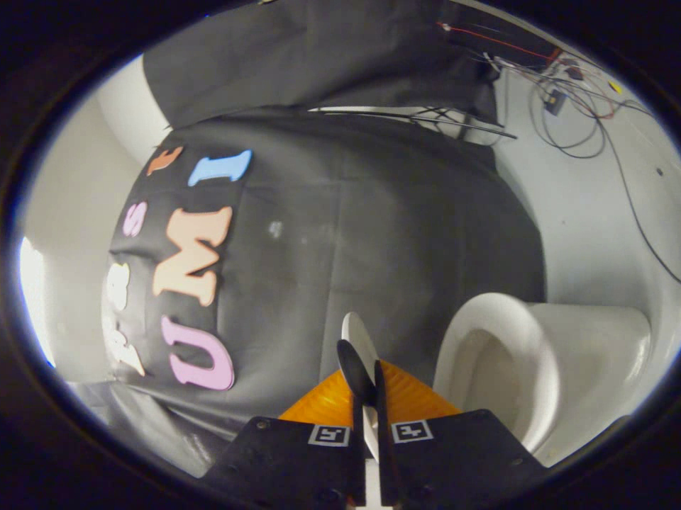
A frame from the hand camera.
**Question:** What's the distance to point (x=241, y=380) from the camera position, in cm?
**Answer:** 57.1 cm

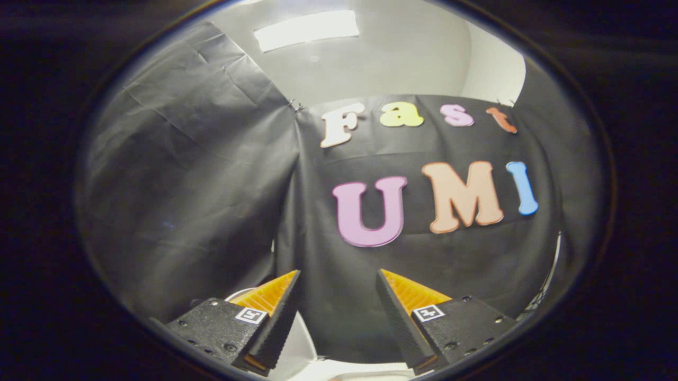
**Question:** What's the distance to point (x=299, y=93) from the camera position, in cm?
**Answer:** 138.2 cm

